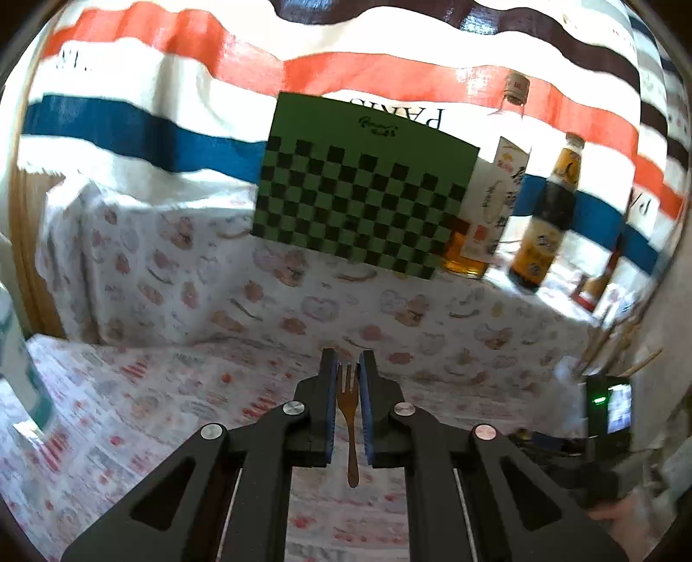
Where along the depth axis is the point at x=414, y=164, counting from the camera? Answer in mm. Estimated at 191 millimeters.
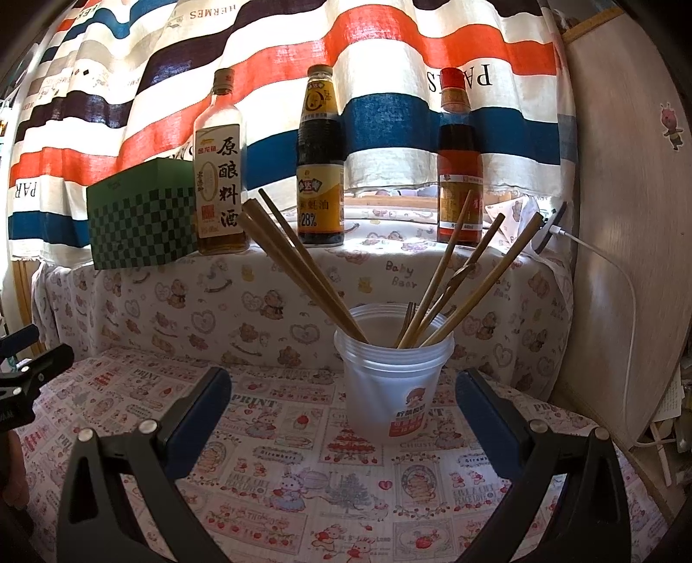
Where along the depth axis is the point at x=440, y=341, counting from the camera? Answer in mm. Estimated at 178 millimeters.
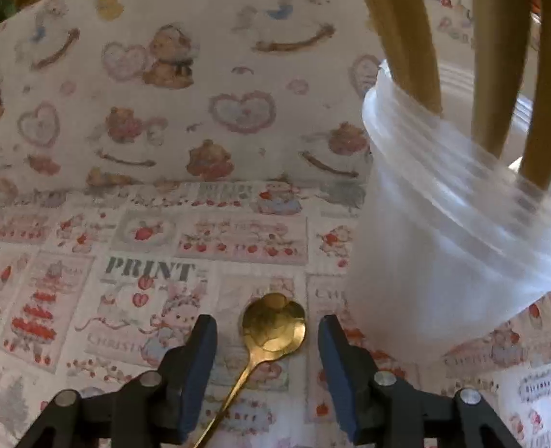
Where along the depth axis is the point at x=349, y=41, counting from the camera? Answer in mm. Estimated at 122 millimeters.
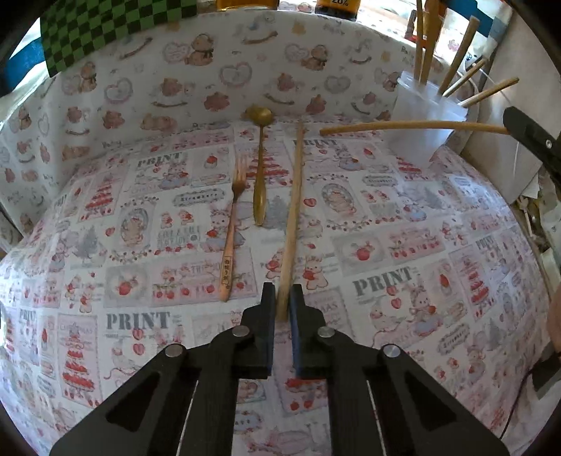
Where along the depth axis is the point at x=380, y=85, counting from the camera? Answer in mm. Estimated at 231 millimeters.
